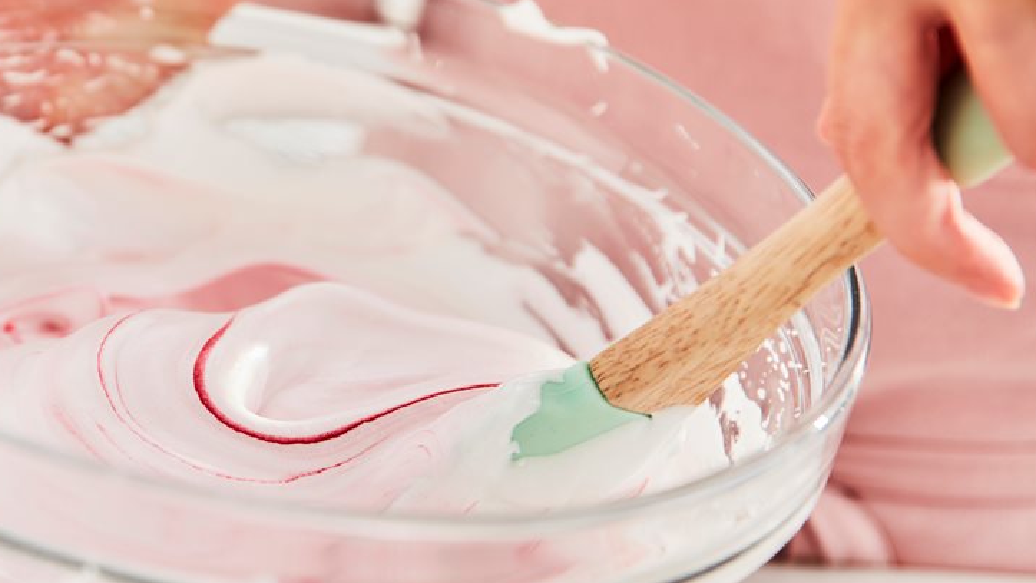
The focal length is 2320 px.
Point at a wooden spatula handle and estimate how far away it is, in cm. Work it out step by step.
Pixel: (737, 310)
Opposite edges: (609, 401), (864, 211)
Apparent span = sqrt((864 - 609)^2 + (401 - 211)^2) = 318 px
Physical span: about 6.9 cm
Depth = focal length * physical span / apparent span = 2320 * 6.9 / 318 = 50.3 cm
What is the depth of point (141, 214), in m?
0.664
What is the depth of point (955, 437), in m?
0.671
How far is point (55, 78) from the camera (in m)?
0.664
